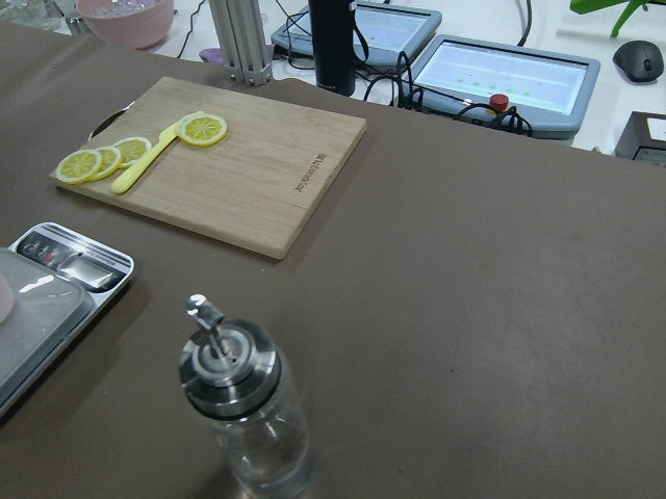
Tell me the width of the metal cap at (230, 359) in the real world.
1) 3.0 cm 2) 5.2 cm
2
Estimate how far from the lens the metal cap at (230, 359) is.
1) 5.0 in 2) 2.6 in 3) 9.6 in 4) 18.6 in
3
